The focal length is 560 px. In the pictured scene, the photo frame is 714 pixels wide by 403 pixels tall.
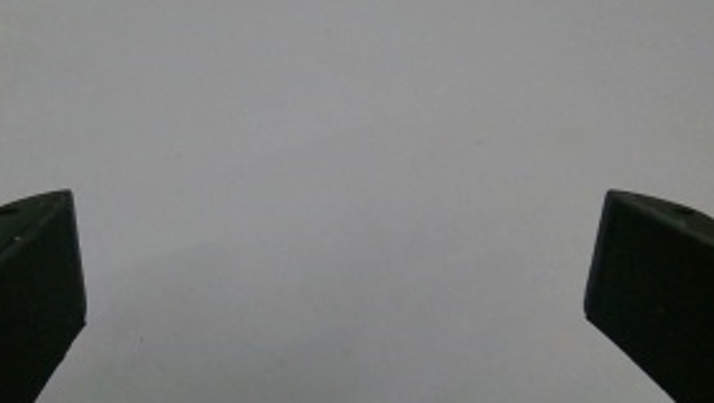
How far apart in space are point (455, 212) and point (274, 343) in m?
0.07

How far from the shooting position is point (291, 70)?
0.699 ft

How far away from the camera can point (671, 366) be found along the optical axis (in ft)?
0.29

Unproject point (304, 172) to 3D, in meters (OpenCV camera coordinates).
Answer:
(-0.018, -0.010, 0.184)

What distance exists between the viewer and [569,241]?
0.19 m

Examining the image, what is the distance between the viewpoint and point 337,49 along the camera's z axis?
0.23 metres

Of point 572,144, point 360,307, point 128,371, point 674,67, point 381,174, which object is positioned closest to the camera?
point 128,371

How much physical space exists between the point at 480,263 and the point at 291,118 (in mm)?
81

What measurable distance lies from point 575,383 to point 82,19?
215 mm

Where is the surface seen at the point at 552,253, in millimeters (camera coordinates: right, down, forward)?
(61, 17, 183)

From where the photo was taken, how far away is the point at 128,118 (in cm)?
18.3

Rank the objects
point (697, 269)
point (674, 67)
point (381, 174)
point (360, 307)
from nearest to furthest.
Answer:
1. point (697, 269)
2. point (360, 307)
3. point (381, 174)
4. point (674, 67)

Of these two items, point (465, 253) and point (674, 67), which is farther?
point (674, 67)

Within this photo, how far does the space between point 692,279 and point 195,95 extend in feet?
0.53

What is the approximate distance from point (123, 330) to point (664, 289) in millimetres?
121

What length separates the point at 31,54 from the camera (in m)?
0.19

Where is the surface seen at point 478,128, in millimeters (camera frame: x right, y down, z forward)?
(44, -27, 212)

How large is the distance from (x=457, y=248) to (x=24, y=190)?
0.14m

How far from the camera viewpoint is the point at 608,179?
20.8cm

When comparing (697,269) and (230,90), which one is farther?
(230,90)

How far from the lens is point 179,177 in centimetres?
17.3

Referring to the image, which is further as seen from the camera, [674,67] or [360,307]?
[674,67]

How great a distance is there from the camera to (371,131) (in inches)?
7.92
